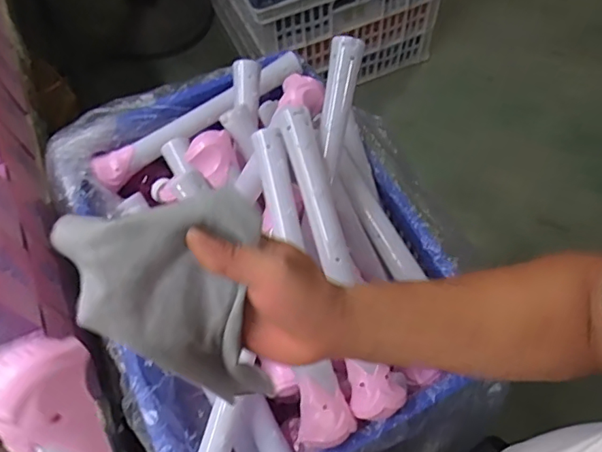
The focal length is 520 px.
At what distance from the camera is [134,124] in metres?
0.70

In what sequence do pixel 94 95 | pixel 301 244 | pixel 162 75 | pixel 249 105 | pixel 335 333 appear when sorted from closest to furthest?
pixel 335 333 < pixel 301 244 < pixel 249 105 < pixel 94 95 < pixel 162 75

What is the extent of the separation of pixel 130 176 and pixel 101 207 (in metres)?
0.08

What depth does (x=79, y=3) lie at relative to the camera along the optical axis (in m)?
1.74

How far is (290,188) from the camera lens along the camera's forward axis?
21.19 inches

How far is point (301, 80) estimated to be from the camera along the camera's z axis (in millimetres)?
587

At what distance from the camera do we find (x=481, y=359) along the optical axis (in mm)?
353

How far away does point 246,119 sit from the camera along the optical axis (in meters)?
0.59

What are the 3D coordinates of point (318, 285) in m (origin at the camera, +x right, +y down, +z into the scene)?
(0.010, 0.035, 0.305)

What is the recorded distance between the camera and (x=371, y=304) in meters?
0.32

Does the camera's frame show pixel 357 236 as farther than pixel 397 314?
Yes

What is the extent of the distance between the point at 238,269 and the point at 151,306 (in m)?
0.07

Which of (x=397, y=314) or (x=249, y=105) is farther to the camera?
(x=249, y=105)

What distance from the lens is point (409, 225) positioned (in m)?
0.61

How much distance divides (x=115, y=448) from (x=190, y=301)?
0.37 meters

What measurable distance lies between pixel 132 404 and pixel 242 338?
0.25m

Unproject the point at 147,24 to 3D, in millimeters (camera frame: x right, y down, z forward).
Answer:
(-557, -731, 1910)

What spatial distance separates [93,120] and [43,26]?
1.19m

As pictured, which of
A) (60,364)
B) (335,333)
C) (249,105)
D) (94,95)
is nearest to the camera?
(60,364)

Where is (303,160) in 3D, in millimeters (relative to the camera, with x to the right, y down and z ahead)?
(3, -65, 526)

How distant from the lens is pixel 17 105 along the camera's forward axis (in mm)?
808

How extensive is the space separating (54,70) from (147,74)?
0.34 meters
